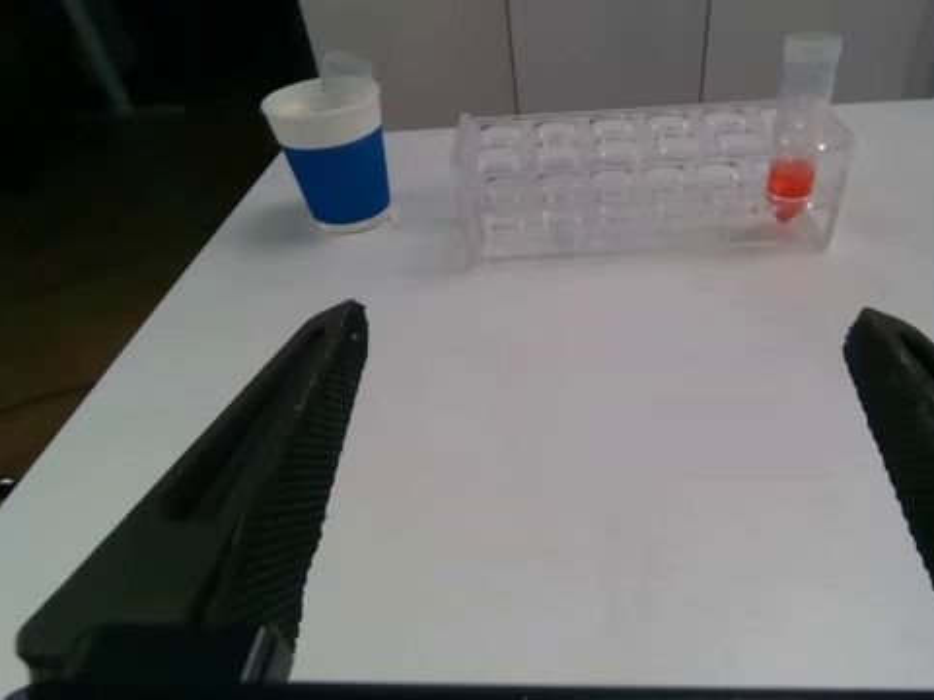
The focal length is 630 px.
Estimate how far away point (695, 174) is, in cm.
38.2
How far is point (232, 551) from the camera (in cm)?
7.0
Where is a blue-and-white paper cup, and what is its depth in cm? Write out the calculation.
Location: (345, 201)
Opposite edges: (317, 78), (334, 231)
Apparent size = sqrt((334 - 317)^2 + (231 - 78)^2) = 154 px
Real size ≈ 10.8 cm
Distance = focal length * real size / apparent size = 630 * 10.8 / 154 = 44.2 cm
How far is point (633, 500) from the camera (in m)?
0.27
